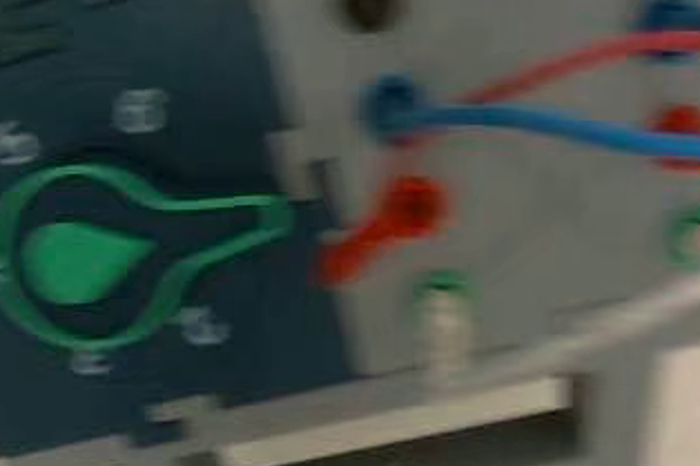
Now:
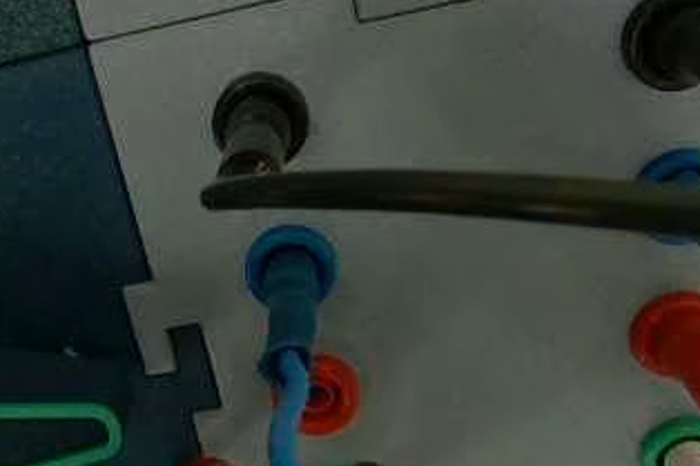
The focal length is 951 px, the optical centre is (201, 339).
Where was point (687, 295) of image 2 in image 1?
[684, 108]
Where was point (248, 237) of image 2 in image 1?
[367, 88]
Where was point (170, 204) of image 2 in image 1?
[310, 67]
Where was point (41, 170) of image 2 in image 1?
[218, 49]
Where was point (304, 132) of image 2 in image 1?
[403, 6]
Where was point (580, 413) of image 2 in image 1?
[619, 212]
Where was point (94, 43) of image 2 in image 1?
out of view
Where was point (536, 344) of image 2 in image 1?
[580, 157]
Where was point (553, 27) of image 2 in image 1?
out of view
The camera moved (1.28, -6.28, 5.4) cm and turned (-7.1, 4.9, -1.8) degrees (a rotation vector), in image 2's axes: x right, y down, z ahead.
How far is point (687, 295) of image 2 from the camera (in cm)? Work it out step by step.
Match in image 1: (684, 108)
Lens distortion: small
Without the rotation = (684, 108) rotated by (7.1, -4.9, 1.8) degrees = (610, 5)
Disparity in y = 5 − 295 = -290 px
Pixels from centre = 5 − 339 = -334 px
Depth = (focal length × move down − pixels from centre × move ahead) / disparity = (951 × (-6.28) − (-334) × 5.4) / (-290) = (-5972.28 − (-1803.6)) / (-290) = -4168.68 / (-290) = 14.4 cm
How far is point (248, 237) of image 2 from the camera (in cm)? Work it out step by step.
Match in image 1: (367, 88)
Lens distortion: small
Without the rotation = (367, 88) rotated by (7.1, -4.9, 1.8) degrees = (299, -35)
Disparity in y = -35 − 237 = -272 px
Pixels from centre = -35 − 339 = -374 px
Depth = (focal length × move down − pixels from centre × move ahead) / disparity = (951 × (-6.28) − (-374) × 5.4) / (-272) = (-5972.28 − (-2019.6)) / (-272) = -3952.68 / (-272) = 14.5 cm
